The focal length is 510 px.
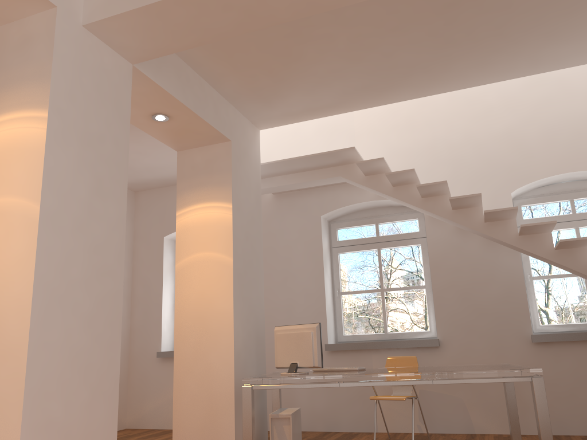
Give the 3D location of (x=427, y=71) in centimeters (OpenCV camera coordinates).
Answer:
(124, -137, 469)

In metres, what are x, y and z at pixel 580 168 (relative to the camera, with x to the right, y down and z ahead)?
(3.19, -0.57, 5.63)

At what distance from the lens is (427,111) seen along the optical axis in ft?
21.0

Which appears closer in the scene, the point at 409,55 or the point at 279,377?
the point at 279,377

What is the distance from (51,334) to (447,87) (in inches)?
162

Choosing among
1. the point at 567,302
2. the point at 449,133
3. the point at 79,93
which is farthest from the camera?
the point at 567,302

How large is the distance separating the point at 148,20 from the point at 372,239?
424 centimetres

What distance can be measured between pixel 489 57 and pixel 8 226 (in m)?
4.00

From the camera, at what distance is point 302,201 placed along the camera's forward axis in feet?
22.2

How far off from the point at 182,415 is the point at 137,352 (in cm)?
282

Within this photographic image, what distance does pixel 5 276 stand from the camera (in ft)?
8.87

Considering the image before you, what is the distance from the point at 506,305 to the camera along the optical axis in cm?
560

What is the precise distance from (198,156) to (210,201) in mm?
519

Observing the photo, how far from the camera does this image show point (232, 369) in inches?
178

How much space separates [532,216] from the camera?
7655 millimetres

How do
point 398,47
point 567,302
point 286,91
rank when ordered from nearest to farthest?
1. point 398,47
2. point 286,91
3. point 567,302

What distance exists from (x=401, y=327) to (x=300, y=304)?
2.31 meters

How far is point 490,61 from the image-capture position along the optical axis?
4.57m

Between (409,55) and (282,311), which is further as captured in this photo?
(282,311)

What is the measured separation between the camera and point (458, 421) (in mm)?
5516

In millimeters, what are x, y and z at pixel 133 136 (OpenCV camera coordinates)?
(-1827, -955, 5818)

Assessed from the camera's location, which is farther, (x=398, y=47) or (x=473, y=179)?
(x=473, y=179)

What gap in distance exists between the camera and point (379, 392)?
5878 mm
